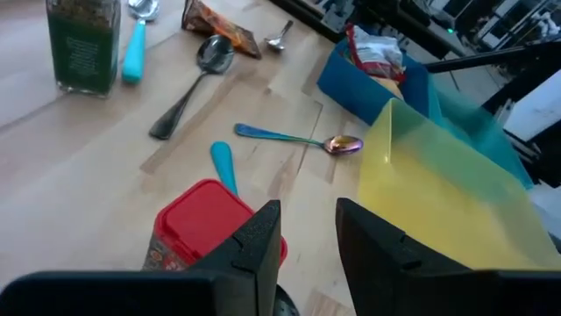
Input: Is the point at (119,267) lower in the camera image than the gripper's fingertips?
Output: Yes.
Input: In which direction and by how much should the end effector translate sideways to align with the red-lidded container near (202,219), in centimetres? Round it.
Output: Looks like 5 cm to the left.
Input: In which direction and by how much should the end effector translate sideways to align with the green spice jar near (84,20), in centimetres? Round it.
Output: Looks like 16 cm to the left.
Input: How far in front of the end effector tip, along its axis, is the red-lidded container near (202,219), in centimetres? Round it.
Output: Still 3 cm.
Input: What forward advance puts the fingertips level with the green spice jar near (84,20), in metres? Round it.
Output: Something like 0.14 m.
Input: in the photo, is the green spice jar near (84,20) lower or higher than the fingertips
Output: In the photo, the green spice jar near (84,20) appears higher than the fingertips.
